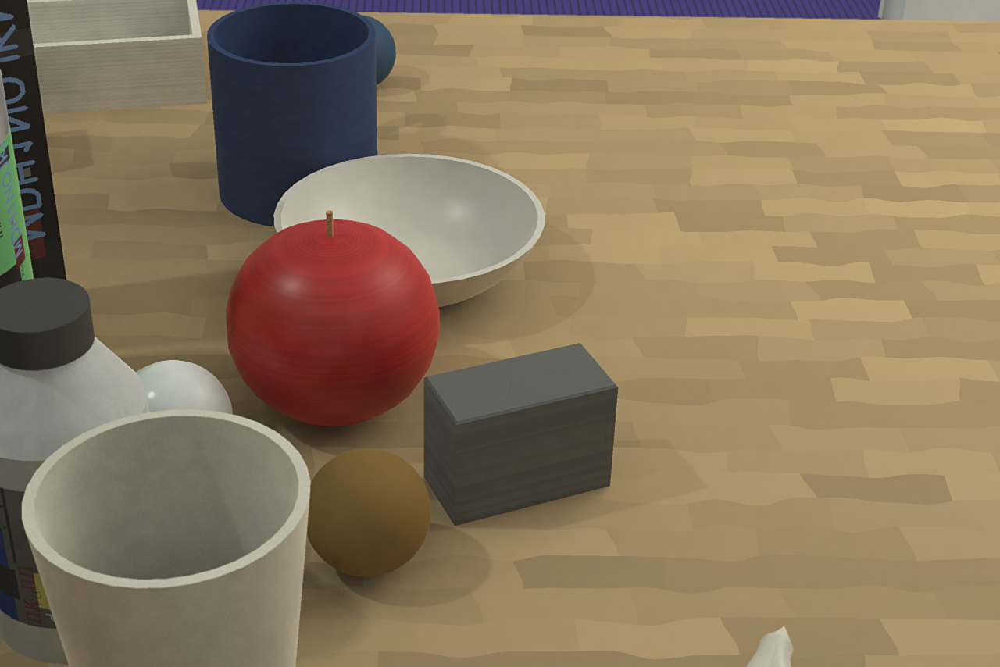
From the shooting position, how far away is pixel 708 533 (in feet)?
1.838

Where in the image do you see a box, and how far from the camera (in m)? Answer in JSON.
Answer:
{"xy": [518, 432], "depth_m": 0.548}

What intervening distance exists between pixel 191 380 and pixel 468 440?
10.2cm

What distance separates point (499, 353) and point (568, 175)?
165 millimetres

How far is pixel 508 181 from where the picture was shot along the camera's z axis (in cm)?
71.6

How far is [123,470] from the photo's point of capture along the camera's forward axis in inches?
17.11

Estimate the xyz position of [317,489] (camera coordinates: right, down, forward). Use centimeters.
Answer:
(-6.0, 5.1, 51.9)

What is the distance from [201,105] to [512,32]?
20.0 centimetres

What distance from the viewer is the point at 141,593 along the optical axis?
0.376m

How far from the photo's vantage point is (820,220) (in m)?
0.756

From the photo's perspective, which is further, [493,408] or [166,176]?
[166,176]

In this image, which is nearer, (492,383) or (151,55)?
(492,383)

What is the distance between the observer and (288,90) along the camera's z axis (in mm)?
698

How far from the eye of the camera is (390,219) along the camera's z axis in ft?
2.391

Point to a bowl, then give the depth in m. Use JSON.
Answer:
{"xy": [429, 214], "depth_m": 0.730}

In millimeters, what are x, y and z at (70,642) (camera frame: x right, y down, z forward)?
(-109, 78, 402)

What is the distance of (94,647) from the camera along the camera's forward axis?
0.394 meters

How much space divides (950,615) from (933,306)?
20.0 cm

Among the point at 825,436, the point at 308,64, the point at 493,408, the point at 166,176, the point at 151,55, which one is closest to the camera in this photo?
the point at 493,408
